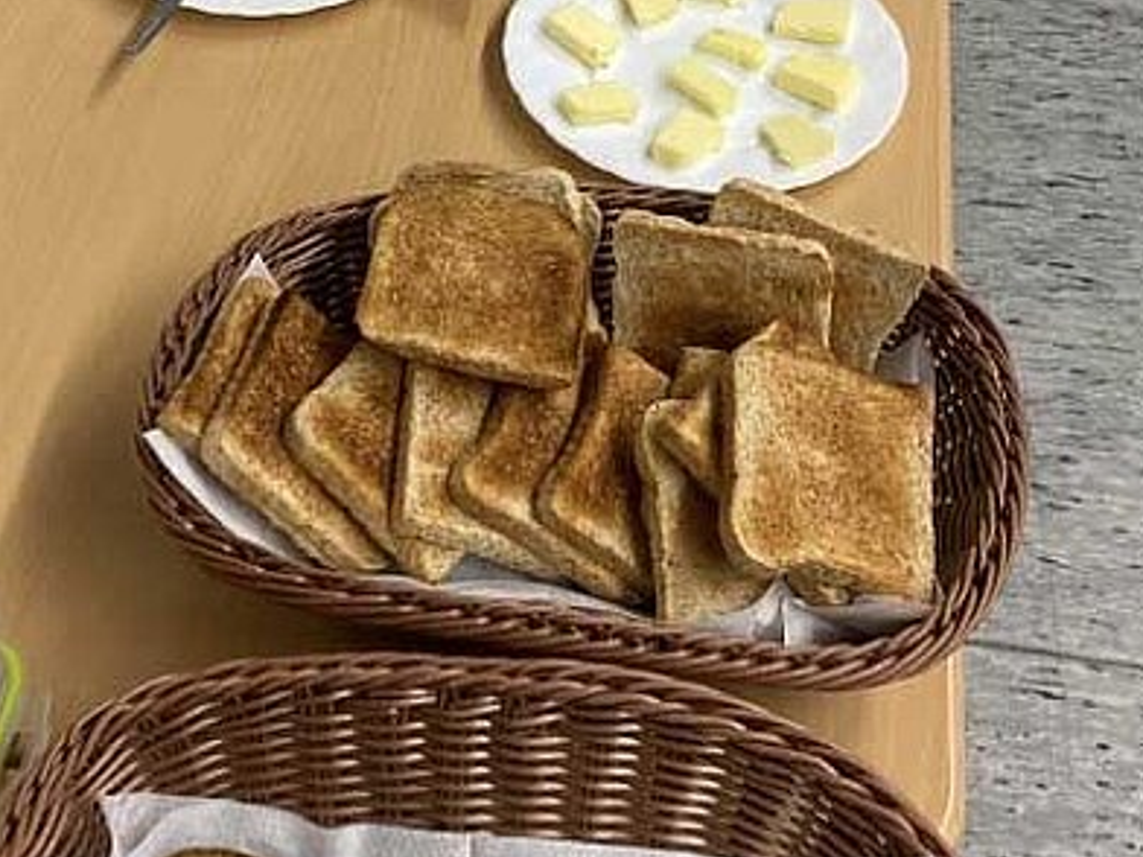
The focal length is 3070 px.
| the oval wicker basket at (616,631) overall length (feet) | 1.1 |
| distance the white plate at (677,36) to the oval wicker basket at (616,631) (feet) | 1.2 |
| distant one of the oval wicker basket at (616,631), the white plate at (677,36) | white plate |
